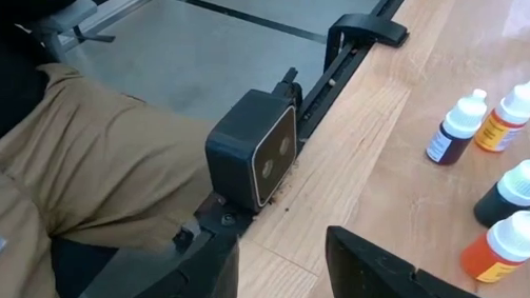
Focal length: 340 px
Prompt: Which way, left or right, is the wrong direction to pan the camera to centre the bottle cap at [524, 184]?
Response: left

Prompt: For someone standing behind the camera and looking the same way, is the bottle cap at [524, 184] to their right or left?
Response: right

